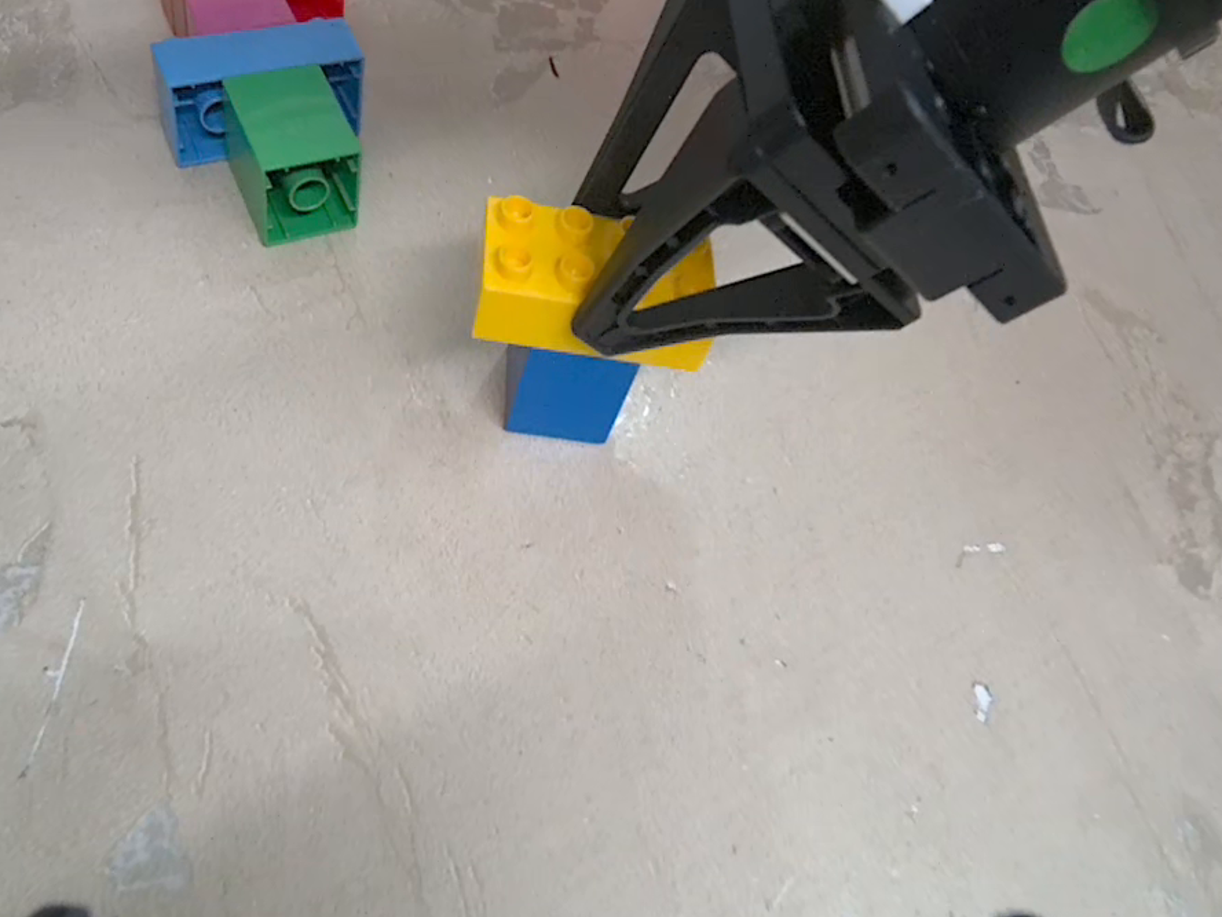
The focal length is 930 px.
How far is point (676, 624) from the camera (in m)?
0.256
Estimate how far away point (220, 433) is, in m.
0.255
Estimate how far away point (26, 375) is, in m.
0.252
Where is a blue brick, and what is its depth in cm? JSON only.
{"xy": [570, 394], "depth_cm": 26.4}
